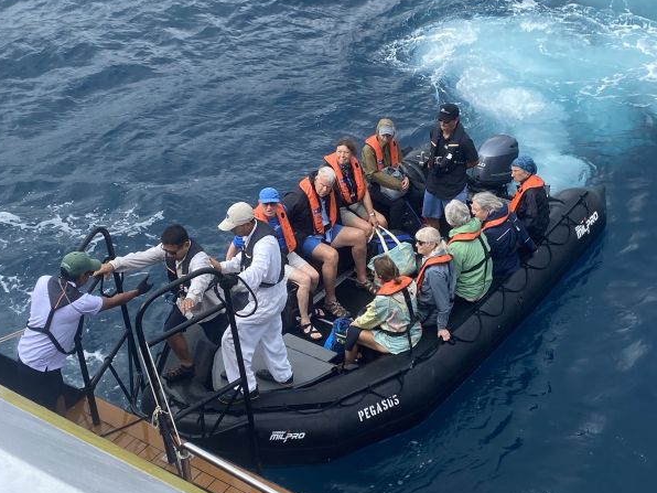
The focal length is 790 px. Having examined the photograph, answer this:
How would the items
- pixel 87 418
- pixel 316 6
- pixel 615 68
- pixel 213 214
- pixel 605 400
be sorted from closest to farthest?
pixel 87 418, pixel 605 400, pixel 213 214, pixel 615 68, pixel 316 6

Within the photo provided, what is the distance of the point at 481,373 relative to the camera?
31.0 ft

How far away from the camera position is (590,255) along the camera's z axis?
36.5 ft

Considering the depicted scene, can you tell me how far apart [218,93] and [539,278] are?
27.4 feet

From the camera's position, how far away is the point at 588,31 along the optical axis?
16.6 meters

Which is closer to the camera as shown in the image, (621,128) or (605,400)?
(605,400)

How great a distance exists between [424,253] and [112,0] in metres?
14.4

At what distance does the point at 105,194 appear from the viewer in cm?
1310

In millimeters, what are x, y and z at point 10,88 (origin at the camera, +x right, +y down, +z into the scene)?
(-6548, -3246, 16257)

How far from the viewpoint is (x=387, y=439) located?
8.62 m

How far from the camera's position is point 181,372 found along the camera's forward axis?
8.24 meters

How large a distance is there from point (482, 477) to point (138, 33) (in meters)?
13.6

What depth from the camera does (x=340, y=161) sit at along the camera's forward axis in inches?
365

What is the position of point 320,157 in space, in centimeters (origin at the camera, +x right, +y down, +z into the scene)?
(-14, -157, 1387)

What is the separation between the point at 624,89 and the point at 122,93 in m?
9.73

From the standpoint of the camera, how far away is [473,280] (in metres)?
9.03

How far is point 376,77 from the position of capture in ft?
52.0

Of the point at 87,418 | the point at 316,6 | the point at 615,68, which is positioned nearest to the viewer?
the point at 87,418

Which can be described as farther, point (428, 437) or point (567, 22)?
point (567, 22)

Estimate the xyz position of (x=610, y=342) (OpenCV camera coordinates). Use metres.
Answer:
(3.49, 1.19, 9.84)

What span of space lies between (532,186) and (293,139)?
5.74 metres

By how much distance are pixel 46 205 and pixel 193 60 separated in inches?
220

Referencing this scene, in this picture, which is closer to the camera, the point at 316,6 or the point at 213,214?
the point at 213,214
